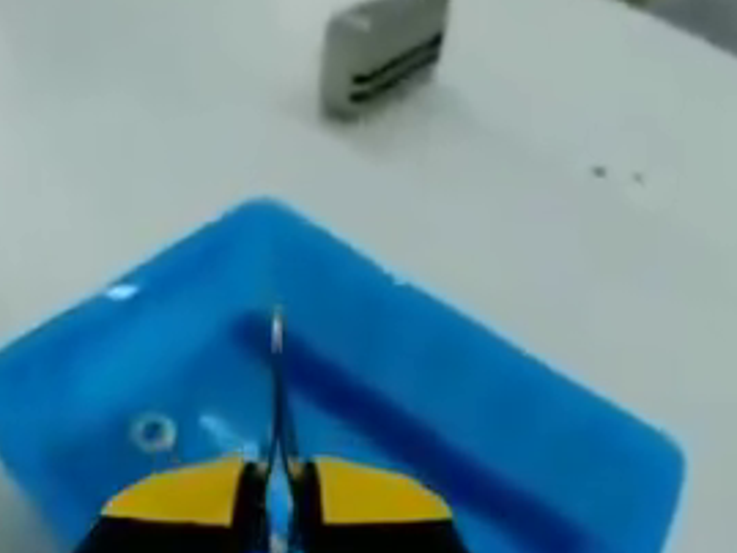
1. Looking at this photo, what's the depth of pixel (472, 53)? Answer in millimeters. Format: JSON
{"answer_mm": 488}
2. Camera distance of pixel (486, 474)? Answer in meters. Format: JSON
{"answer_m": 0.192}
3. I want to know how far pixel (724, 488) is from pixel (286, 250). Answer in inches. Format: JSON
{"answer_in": 8.3}
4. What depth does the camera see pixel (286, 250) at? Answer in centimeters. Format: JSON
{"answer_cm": 20.0}
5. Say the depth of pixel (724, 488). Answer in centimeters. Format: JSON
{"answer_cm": 20.5}
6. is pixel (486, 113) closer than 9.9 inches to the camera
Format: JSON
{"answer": false}
